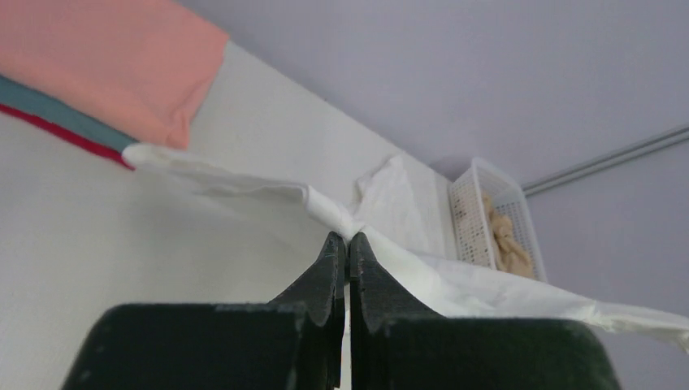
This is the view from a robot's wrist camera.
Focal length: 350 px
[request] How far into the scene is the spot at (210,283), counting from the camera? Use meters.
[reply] about 0.441 meters
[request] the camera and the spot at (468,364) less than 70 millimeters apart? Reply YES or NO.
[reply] YES
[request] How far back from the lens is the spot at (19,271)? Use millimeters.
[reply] about 329 millimeters
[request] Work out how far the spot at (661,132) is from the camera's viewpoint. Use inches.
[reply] about 31.1 inches
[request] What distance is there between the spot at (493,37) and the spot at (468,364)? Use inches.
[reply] about 27.0 inches
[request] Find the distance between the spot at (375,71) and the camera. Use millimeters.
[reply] about 675 millimeters
